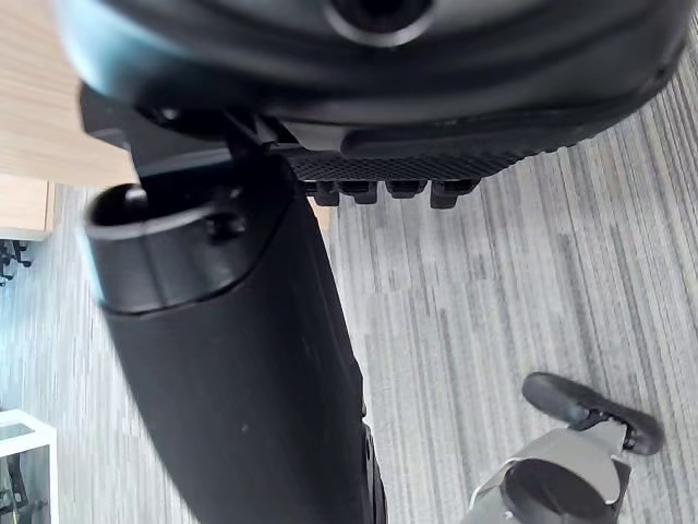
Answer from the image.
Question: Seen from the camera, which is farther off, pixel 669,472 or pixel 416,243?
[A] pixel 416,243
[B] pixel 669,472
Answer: A

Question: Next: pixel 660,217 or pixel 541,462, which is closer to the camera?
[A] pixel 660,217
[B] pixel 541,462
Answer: B

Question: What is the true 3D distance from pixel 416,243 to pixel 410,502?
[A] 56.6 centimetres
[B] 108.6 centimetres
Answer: A

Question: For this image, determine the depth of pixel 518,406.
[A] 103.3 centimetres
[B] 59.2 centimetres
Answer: B

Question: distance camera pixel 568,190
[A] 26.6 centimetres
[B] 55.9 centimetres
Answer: B

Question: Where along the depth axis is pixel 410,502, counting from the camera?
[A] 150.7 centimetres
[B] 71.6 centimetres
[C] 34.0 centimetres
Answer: B

